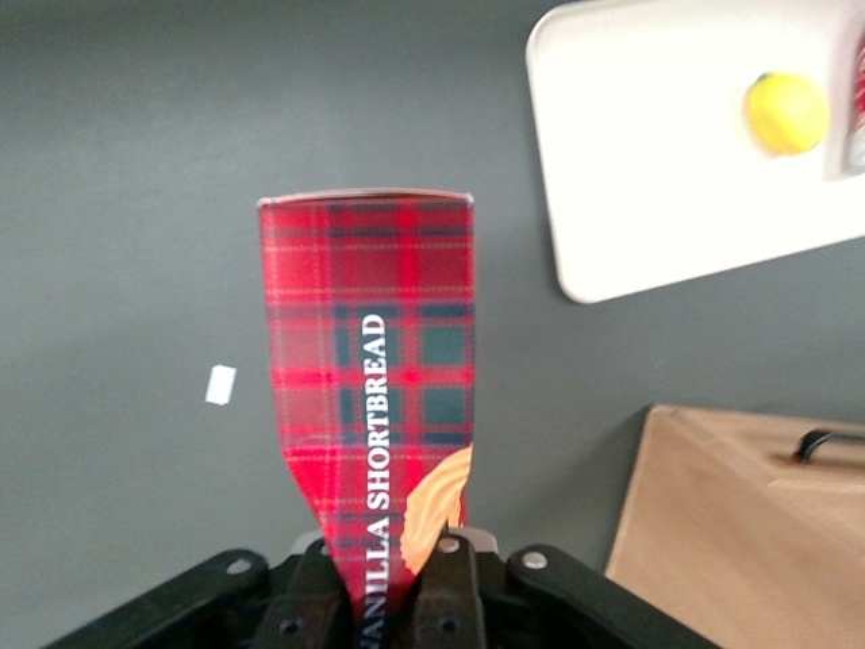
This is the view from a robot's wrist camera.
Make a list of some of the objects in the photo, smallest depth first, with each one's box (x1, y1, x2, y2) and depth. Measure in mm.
wooden box: [607, 406, 865, 649], 420 mm
yellow lemon: [746, 72, 830, 155], 469 mm
white paper piece: [205, 365, 237, 406], 487 mm
white tray: [527, 0, 865, 303], 507 mm

